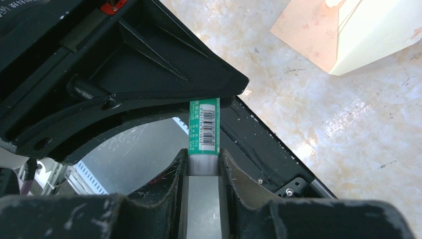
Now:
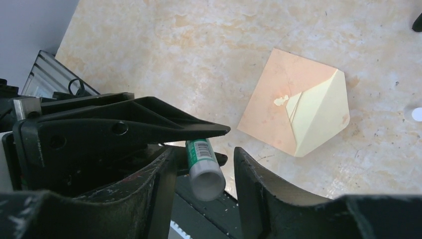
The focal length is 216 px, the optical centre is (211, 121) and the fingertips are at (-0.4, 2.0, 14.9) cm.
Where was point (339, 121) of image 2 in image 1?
[406, 35]
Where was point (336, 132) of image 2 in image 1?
[395, 50]
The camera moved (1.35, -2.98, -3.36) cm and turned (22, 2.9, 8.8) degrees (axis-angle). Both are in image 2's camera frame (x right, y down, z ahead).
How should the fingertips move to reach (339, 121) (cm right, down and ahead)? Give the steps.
In image 1: (406, 35)
Lens distortion: small
With the camera's turn undone = (406, 35) rotated by (-22, -2.9, -8.8) degrees = (364, 100)
Shift in x = 364 - 339 = 25 px
Pixels from centre = 364 - 211 = 153 px
Depth = (focal length * move right - pixels from centre * move ahead) / shift = (216 * 1.35 - 153 * (-3.36)) / 25 = (291.6 - (-514.08)) / 25 = 805.68 / 25 = 32.2 cm
Right of the camera ≈ 19.3 cm
Down from the camera ≈ 0.1 cm
From the fingertips = (right, down, depth) - fingertips = (19.3, 0.1, 32.2) - (-0.4, 2.0, 14.9) = (19.7, -1.9, 17.3) cm
Between the fingers? no
